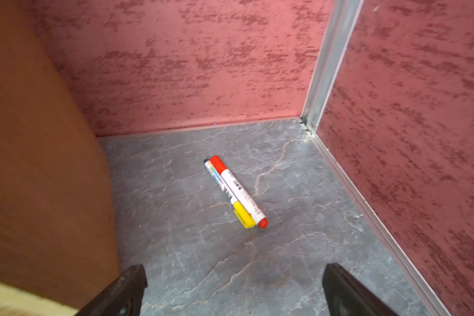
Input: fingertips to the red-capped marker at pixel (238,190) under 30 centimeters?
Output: Yes
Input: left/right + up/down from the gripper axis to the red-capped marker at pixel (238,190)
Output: Right by 0.8 centimeters, then down by 7.0 centimeters
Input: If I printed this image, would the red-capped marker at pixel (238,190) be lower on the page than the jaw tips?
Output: No
